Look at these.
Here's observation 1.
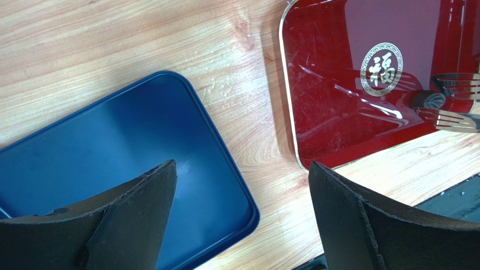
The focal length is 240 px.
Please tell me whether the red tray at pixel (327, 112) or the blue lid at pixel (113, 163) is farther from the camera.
red tray

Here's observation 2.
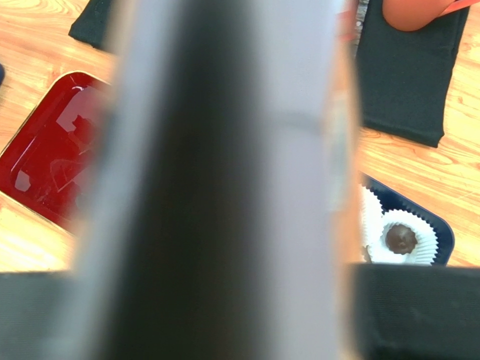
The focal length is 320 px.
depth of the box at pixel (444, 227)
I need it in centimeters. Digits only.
30.7

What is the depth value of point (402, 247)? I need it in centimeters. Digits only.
31.6

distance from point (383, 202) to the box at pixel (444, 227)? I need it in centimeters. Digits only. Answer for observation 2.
5.8

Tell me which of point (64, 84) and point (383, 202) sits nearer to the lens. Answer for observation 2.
point (383, 202)

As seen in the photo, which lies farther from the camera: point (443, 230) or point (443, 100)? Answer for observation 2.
point (443, 100)

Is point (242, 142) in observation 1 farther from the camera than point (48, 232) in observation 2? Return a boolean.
false

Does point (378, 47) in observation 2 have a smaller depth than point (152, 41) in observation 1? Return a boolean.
false

